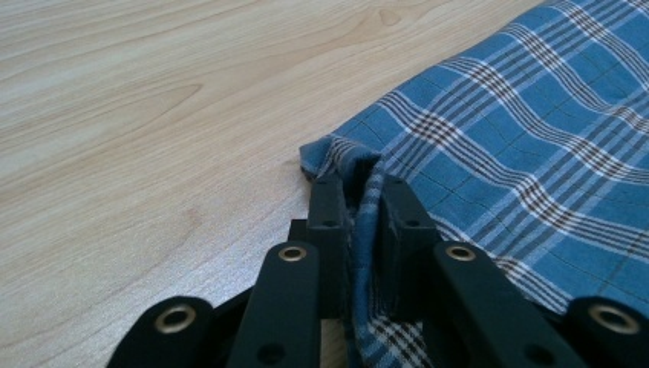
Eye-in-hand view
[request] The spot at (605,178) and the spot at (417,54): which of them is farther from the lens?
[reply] The spot at (417,54)
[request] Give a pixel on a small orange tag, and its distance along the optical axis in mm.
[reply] I don't see the small orange tag anywhere in the frame.
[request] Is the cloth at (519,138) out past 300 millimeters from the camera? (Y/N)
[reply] N
